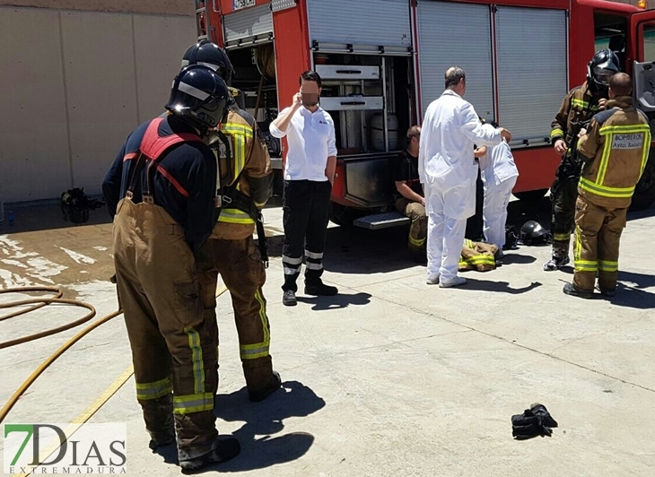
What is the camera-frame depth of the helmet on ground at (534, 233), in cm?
810.2
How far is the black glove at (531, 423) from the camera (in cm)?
337.1
